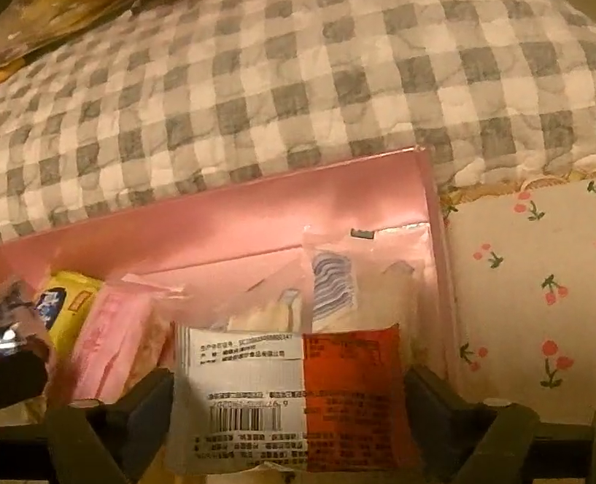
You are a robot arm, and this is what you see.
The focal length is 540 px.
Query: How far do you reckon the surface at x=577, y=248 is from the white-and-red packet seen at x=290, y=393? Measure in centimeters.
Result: 14.5 cm
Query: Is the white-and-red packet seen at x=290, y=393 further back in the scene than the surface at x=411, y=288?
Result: nope
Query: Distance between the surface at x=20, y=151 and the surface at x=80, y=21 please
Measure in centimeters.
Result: 16.7 cm
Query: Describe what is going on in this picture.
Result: A gripper is holding a printed packet over an open box that has several other small packets in it. The box sits on a cloth with a cherry-like pattern, and a quilted checked fabric lies behind it.
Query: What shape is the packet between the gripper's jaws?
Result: Roughly rectangular
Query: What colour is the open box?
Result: The open box is pink.
